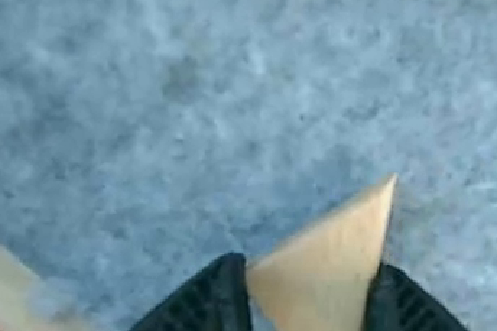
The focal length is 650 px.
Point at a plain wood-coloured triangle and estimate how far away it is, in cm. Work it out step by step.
Pixel: (318, 276)
Edge pixels: (246, 274), (365, 298)
Apparent span = √((365 − 246)² + (298 − 274)²) = 121 px
Real span ≈ 2.2 cm
Distance from the camera = focal length × real span ÷ apparent span = 650 × 2.2 ÷ 121 = 11.8 cm
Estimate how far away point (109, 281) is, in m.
0.13
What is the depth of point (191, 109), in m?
0.12
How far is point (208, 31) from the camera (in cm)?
11.7
